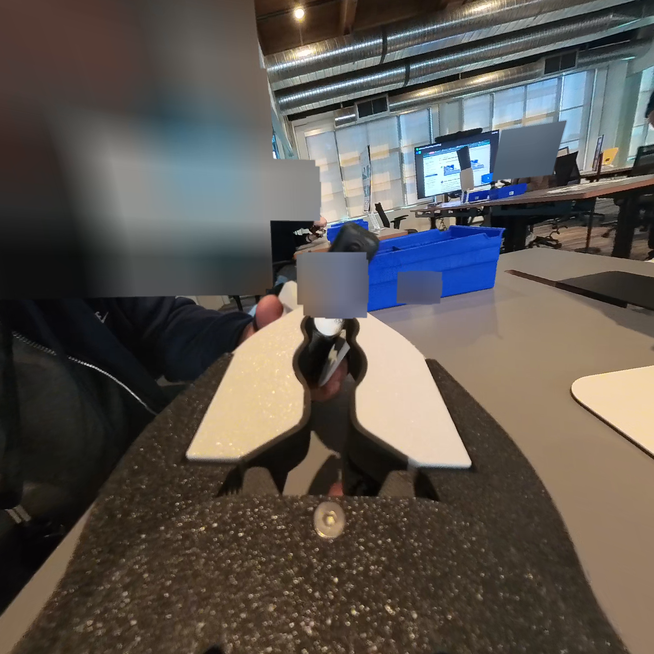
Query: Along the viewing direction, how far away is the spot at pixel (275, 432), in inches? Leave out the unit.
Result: 2.7
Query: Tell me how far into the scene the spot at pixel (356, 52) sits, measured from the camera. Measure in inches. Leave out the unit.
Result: 144.6
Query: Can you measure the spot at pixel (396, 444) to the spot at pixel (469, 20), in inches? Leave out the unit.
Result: 220.3
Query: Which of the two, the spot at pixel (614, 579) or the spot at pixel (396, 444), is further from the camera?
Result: spot at pixel (614, 579)
